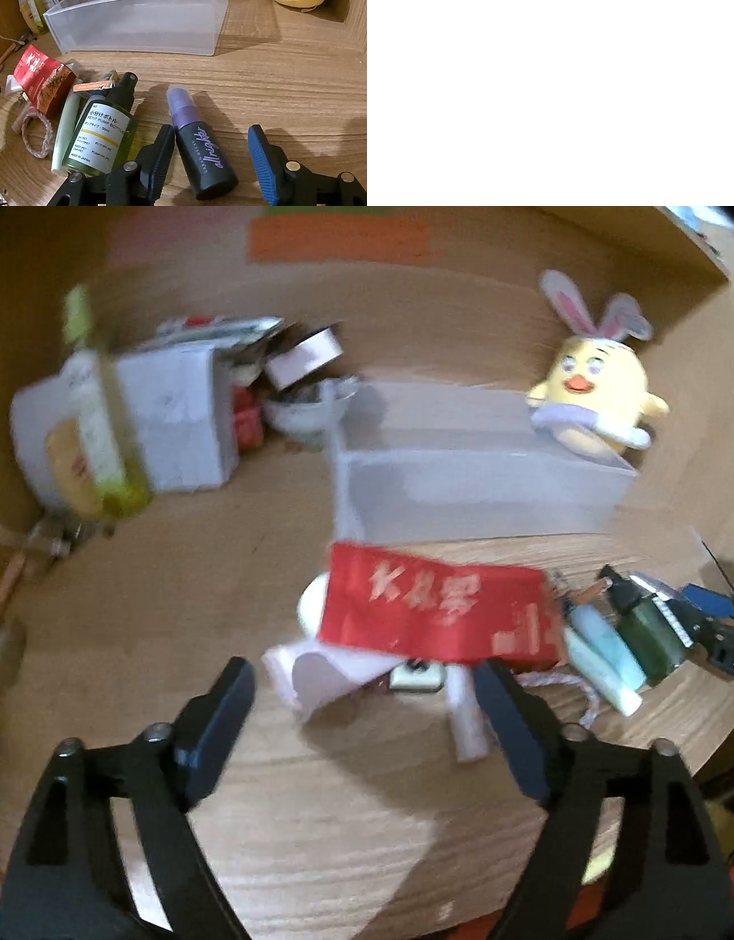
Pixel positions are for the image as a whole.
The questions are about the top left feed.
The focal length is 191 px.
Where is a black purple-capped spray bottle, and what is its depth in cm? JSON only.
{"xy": [200, 140], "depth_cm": 10.1}
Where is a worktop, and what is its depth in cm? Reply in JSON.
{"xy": [274, 79], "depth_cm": 17.5}
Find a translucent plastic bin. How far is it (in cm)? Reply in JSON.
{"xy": [139, 17], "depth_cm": 18.0}
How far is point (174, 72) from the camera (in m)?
0.19
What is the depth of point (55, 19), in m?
0.19
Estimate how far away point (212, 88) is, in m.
0.17
